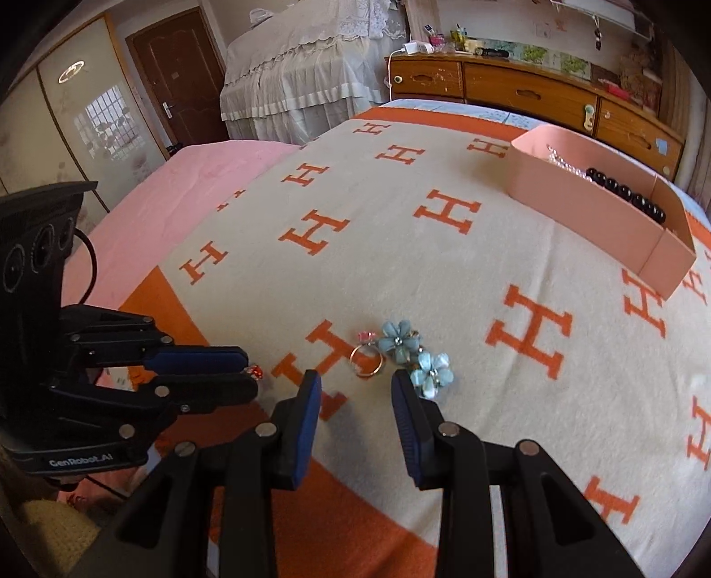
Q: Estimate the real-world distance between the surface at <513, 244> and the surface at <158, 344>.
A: Around 23.4 cm
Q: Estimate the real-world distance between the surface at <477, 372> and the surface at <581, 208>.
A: Around 15.3 cm
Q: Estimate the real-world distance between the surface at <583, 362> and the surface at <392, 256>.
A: Around 13.8 cm
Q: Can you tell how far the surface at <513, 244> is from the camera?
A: Around 16.8 cm
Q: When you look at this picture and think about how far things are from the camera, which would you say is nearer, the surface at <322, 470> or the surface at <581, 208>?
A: The surface at <322, 470>
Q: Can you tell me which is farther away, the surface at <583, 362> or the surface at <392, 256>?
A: The surface at <392, 256>
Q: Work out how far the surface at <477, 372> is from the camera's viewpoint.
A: Around 12.1 cm
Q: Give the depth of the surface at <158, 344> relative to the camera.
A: Around 12.2 cm
